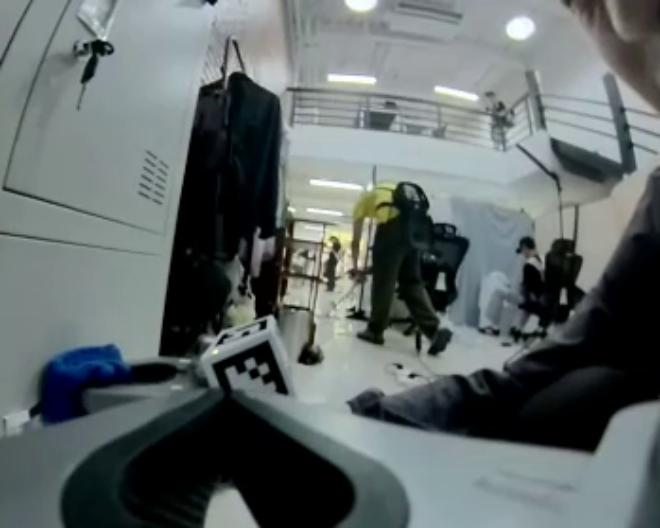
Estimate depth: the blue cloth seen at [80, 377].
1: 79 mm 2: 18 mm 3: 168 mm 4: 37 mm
3: 168 mm
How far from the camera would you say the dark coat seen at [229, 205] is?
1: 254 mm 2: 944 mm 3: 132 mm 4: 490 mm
2: 944 mm
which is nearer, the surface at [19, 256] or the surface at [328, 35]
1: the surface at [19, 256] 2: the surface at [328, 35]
1: the surface at [19, 256]
